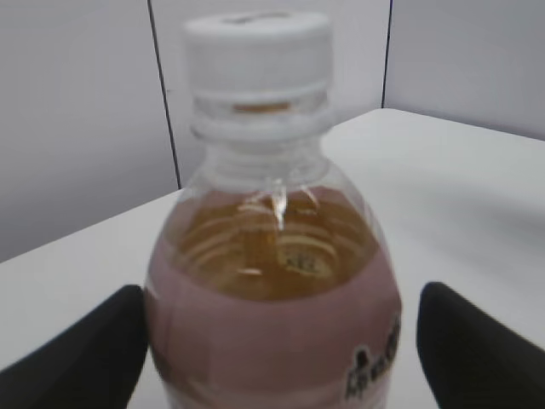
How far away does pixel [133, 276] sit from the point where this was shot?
33.0 centimetres
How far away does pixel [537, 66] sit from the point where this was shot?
55.0 centimetres
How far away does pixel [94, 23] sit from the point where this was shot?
42.5 centimetres
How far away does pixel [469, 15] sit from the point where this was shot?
58.9 centimetres
